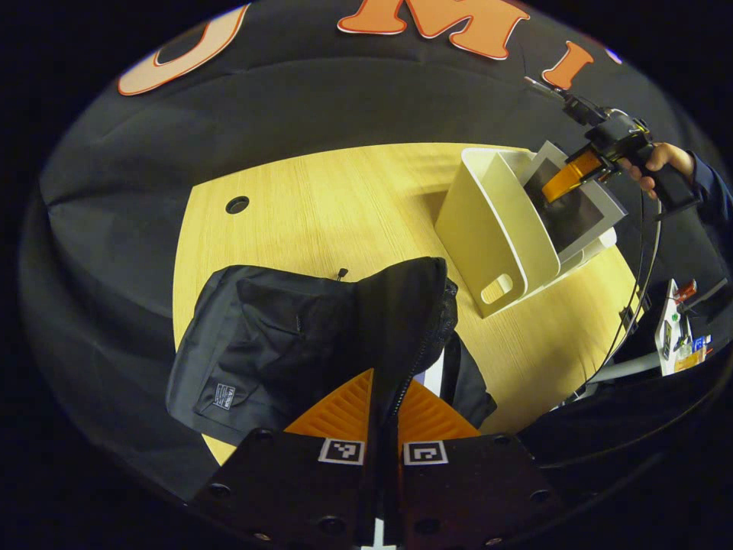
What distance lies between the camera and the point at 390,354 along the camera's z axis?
0.427 feet

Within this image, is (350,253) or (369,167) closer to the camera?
(350,253)

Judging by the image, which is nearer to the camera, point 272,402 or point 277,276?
point 272,402

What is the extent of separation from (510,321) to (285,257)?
434 millimetres

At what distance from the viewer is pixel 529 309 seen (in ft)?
1.298

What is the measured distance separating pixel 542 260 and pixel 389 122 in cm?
49.6

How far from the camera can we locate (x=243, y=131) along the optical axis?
1.303 ft

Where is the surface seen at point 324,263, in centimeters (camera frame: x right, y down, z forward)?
(-7.4, -2.4, 42.8)

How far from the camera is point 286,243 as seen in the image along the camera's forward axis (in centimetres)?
44.7

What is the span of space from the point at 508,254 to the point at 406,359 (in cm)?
24.2

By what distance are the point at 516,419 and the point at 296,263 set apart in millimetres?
512

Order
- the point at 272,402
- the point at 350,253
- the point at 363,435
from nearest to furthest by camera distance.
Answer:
the point at 363,435 → the point at 272,402 → the point at 350,253

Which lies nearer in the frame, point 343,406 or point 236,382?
point 343,406

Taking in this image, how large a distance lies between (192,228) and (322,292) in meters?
0.412

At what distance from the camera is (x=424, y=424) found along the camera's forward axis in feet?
0.270

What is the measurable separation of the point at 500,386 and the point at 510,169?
0.408 m

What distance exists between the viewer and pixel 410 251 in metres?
0.443

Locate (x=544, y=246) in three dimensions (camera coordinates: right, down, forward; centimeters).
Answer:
(26.9, -5.1, 29.7)

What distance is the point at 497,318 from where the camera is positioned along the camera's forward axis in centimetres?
38.7

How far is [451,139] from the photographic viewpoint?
0.594 metres

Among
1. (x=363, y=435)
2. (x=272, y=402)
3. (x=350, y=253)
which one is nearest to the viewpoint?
(x=363, y=435)

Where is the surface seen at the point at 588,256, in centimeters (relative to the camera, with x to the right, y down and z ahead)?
(46.2, -4.9, 35.4)

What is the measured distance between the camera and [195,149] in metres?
0.380
